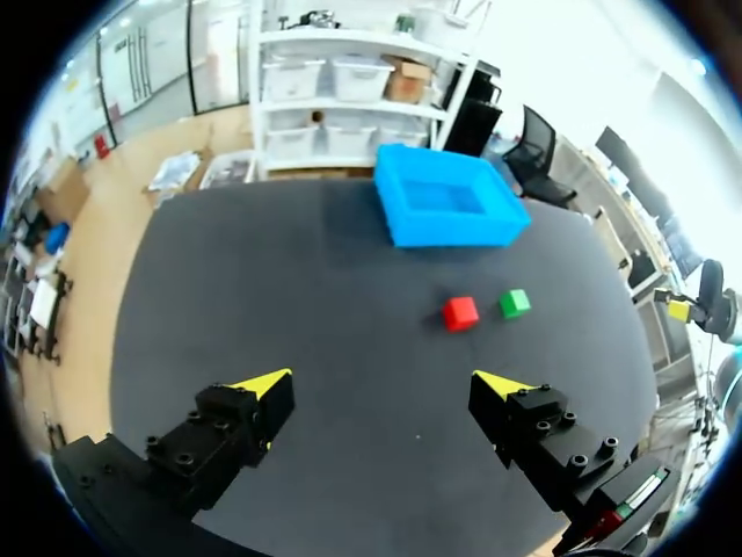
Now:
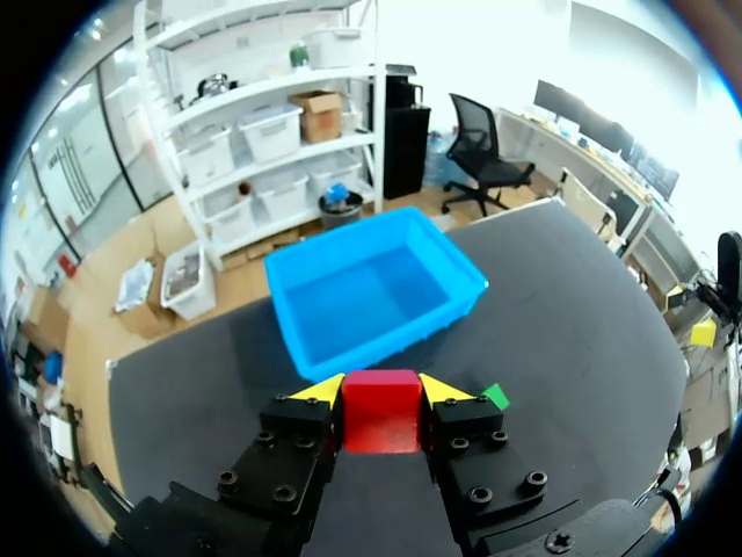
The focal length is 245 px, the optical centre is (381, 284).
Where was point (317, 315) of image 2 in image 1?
hidden
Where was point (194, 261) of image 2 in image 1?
[241, 167]
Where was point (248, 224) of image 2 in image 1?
[305, 150]
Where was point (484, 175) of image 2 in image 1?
[529, 185]
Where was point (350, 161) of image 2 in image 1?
[416, 129]
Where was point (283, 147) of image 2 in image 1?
[365, 94]
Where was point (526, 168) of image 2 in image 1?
[568, 194]
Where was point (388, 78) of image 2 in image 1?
[476, 71]
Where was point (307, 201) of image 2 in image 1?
[367, 149]
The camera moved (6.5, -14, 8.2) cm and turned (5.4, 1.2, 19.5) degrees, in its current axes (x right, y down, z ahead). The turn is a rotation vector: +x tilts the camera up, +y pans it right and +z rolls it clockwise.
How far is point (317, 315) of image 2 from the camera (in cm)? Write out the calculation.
In image 1: hidden, so can't triangulate
Depth ≈ 31.7 cm
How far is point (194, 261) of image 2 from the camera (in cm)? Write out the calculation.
In image 1: (241, 167)
Lens distortion: too large to triangulate
Depth ≈ 115.8 cm
